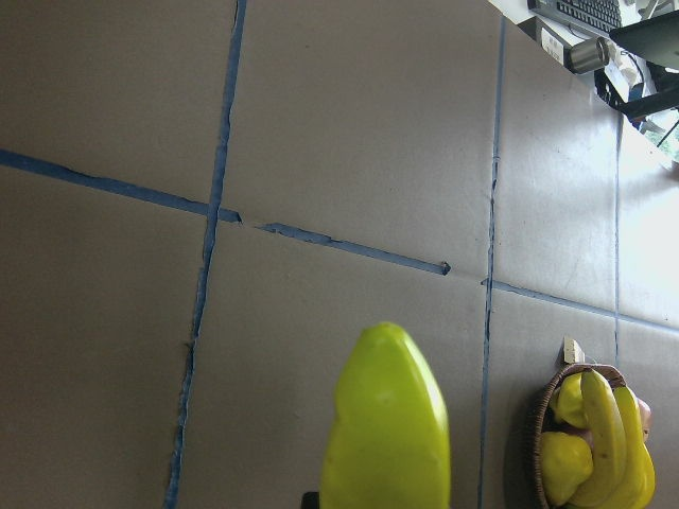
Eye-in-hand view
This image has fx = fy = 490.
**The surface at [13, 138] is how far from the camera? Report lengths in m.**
about 0.321m

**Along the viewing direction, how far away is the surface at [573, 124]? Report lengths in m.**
about 0.845m

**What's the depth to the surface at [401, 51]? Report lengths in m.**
about 0.574m

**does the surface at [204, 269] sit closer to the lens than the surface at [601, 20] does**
yep

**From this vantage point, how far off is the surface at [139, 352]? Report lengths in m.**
about 0.363m

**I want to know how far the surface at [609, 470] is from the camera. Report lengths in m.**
about 0.618m

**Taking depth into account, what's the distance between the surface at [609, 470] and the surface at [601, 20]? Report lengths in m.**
about 1.028m

